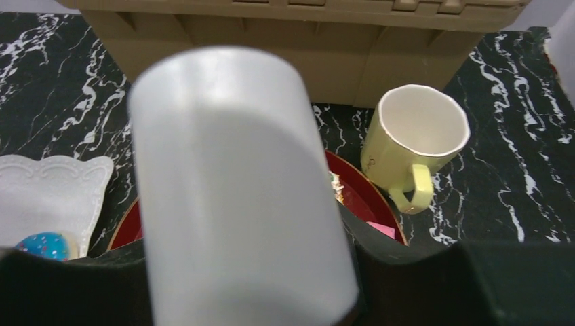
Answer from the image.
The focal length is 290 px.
greater camera distance (the spot at (51, 82), the spot at (320, 179)): the spot at (51, 82)
the spot at (295, 240) or the spot at (93, 145) farther away: the spot at (93, 145)
farther target (the spot at (250, 164), the spot at (561, 231)): the spot at (561, 231)
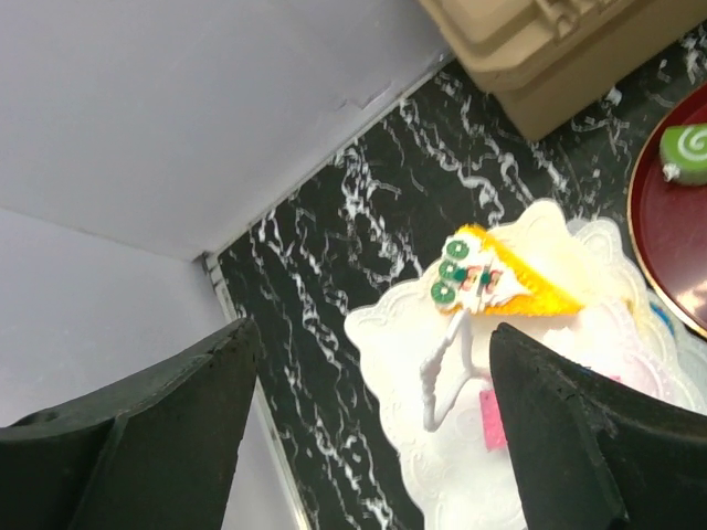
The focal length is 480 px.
greater camera distance (the spot at (391, 325), the spot at (315, 203)): the spot at (315, 203)
the spot at (40, 88) or the spot at (270, 349) farther away: the spot at (270, 349)
farther target (the spot at (200, 46), the spot at (215, 130)): the spot at (215, 130)
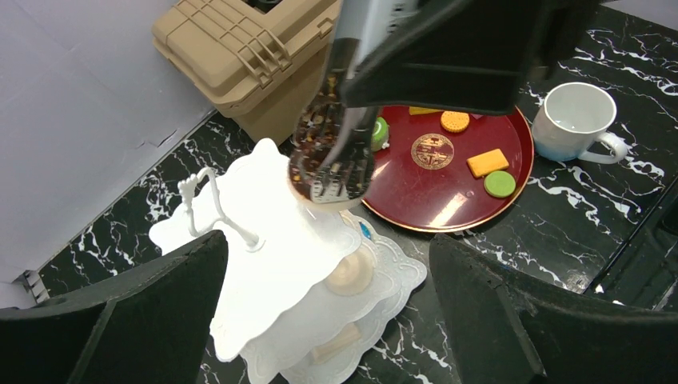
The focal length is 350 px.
greater camera distance (the spot at (475, 220), the spot at (297, 222)): the spot at (475, 220)
the spot at (326, 22) or the spot at (132, 87) farther away: the spot at (132, 87)
farther target (the spot at (301, 62), the spot at (161, 319)): the spot at (301, 62)
